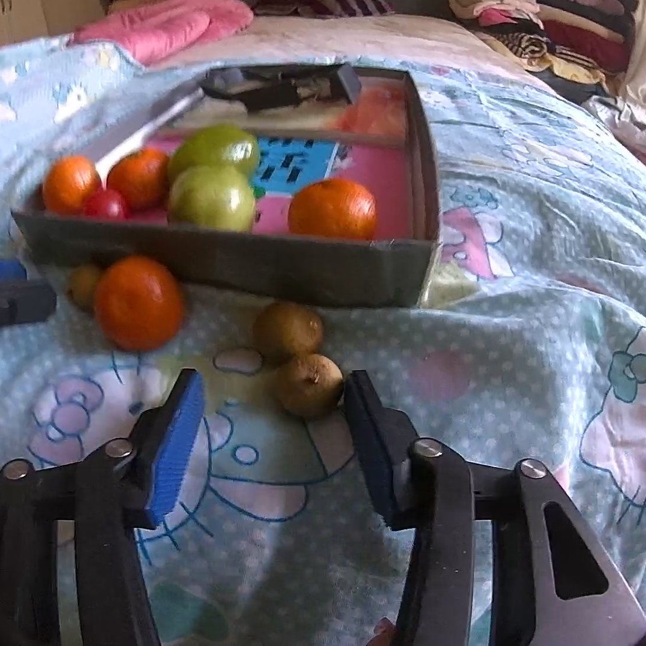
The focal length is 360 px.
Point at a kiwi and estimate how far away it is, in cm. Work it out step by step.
Location: (285, 329)
Edges: (254, 340), (321, 318)
Apparent span = √((321 − 254)² + (340 − 318)²) = 71 px
True span ≈ 2.7 cm
Distance from the camera = focal length × true span / apparent span = 360 × 2.7 / 71 = 13.7 cm
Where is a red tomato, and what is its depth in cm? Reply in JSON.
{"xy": [106, 205], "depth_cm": 17.0}
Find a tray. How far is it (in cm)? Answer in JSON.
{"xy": [298, 268], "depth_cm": 13.4}
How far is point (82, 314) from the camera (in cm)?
16.1
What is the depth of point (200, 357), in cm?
14.4
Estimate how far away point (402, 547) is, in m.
0.080
